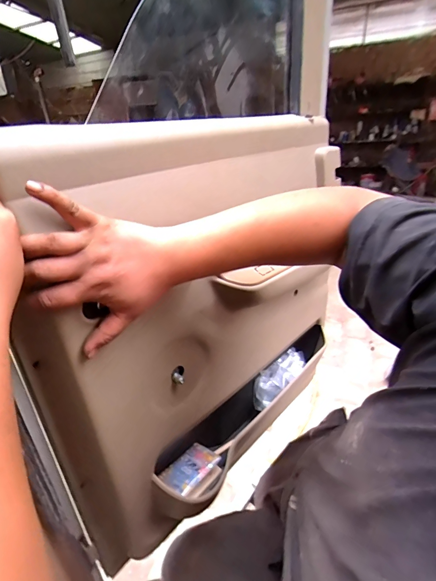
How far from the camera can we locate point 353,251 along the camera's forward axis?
13.21 inches

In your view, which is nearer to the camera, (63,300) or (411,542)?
(411,542)

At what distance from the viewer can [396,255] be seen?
29.6cm

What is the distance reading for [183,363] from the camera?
487 millimetres

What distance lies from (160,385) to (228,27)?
1.700ft

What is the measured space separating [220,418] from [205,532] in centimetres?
20.9

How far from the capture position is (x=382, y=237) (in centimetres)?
30.8

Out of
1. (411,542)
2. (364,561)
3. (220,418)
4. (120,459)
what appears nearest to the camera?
(411,542)

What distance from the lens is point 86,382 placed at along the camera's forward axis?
36.2 cm

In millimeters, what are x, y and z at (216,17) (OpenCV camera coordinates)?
(-2, -373, 443)

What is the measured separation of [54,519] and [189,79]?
1.981 ft

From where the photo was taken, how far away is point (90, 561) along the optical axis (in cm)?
51.5

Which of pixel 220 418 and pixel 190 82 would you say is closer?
pixel 190 82

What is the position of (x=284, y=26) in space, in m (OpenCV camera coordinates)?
(0.114, -0.450, 0.552)

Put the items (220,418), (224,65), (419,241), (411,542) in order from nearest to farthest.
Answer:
(411,542)
(419,241)
(224,65)
(220,418)

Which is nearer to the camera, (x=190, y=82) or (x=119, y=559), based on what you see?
(x=190, y=82)

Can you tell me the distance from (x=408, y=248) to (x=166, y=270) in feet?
0.760

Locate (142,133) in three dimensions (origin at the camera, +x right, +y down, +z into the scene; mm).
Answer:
(-82, -170, 351)

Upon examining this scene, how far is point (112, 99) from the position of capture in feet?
1.217

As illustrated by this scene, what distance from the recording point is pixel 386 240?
306mm

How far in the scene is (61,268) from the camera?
0.294 m

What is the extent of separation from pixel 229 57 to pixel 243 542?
30.97 inches

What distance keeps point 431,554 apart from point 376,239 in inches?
9.40
